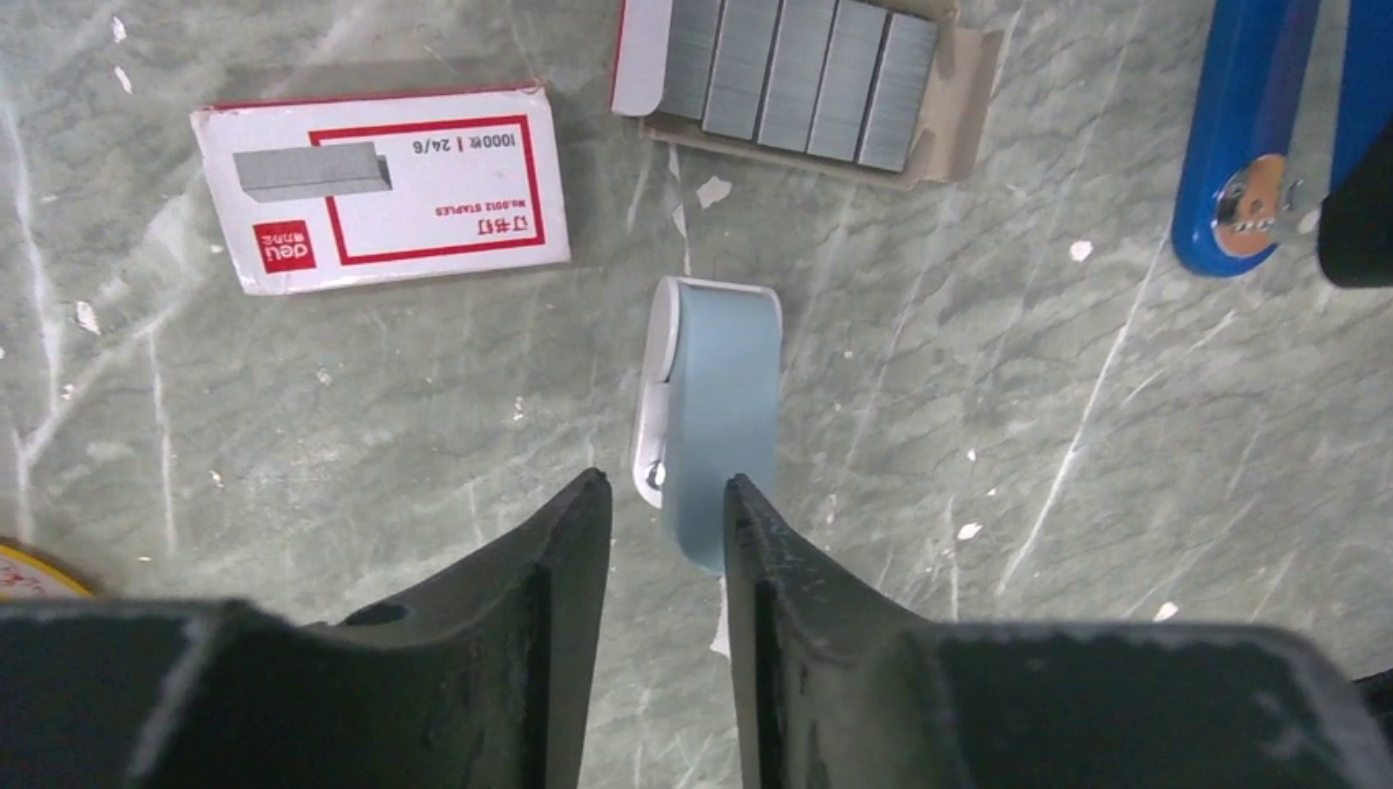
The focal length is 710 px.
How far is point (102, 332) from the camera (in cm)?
15.8
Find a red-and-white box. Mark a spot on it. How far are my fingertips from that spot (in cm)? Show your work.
Where the fingertips would meet: pixel (665, 482), depth ≈ 14.9 cm
Red-and-white box: pixel (462, 212), depth ≈ 15.1 cm
Forward = object depth - fingertip depth = 15.1 - 14.9 = 0.2 cm
Right of the fingertips ≈ -4.3 cm
Down from the fingertips ≈ -5.7 cm
Distance = sqrt(forward^2 + right^2 + down^2) = sqrt(0.2^2 + (-4.3)^2 + (-5.7)^2) = 7.1 cm
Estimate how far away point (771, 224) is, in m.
0.183
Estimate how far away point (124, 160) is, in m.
0.147
